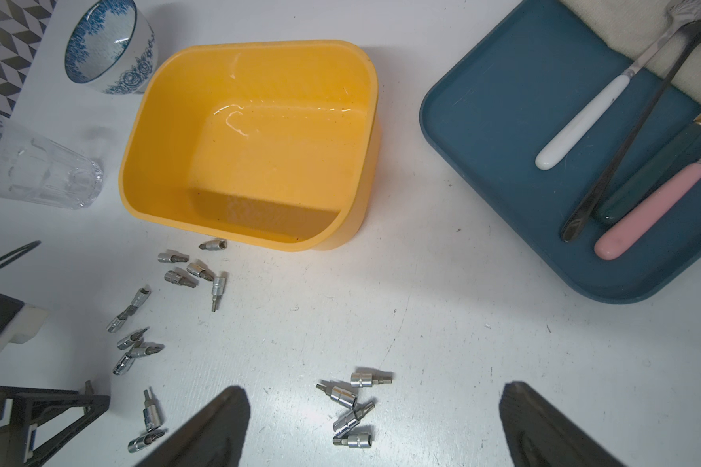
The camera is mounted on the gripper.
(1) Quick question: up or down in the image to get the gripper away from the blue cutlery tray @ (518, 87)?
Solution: down
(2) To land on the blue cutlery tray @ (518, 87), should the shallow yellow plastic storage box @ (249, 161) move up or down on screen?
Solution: up
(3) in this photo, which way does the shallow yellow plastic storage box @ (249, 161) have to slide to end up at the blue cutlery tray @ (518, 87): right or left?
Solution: right
